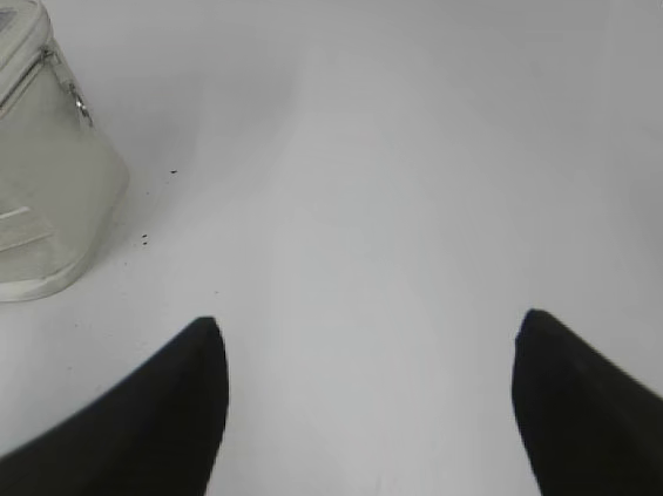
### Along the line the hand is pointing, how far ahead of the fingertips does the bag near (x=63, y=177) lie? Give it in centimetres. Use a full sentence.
The forward distance from the fingertips along the tool axis to the bag near (x=63, y=177) is 26.5 centimetres.

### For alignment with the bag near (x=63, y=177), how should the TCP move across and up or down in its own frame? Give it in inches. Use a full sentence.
The alignment correction needed for the bag near (x=63, y=177) in gripper coordinates is 7.7 inches to the left and 1.8 inches down.

